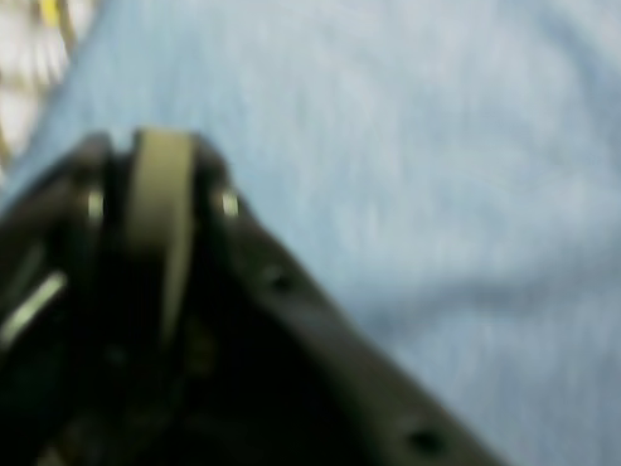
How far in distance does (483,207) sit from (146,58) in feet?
0.419

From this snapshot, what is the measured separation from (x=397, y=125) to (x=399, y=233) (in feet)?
0.127

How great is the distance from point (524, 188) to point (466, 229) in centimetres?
3.3

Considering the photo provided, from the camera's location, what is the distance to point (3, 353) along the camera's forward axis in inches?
2.90

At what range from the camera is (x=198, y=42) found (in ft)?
0.714

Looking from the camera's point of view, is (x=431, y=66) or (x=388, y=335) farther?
(x=431, y=66)

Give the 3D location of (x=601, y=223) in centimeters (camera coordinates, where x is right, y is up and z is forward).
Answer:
(10.3, 0.4, 28.7)

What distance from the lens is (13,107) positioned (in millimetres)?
181

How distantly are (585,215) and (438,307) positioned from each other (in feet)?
0.258

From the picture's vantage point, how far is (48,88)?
0.616ft

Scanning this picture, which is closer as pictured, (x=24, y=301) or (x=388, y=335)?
(x=24, y=301)

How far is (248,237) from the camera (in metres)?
0.099

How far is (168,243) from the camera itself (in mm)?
102

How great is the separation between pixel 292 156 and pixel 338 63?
0.135 feet

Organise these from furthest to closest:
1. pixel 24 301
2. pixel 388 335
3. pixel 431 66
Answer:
pixel 431 66, pixel 388 335, pixel 24 301

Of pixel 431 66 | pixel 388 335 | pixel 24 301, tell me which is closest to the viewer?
pixel 24 301

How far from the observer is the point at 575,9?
0.310m

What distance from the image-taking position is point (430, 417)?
0.072 m

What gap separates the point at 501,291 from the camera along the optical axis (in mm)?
255

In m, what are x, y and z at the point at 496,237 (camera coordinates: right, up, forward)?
(0.061, -0.001, 0.259)

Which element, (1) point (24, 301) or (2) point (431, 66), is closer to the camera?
(1) point (24, 301)

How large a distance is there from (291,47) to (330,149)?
0.037 meters

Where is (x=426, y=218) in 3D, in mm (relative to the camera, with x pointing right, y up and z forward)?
(36, 5, 246)
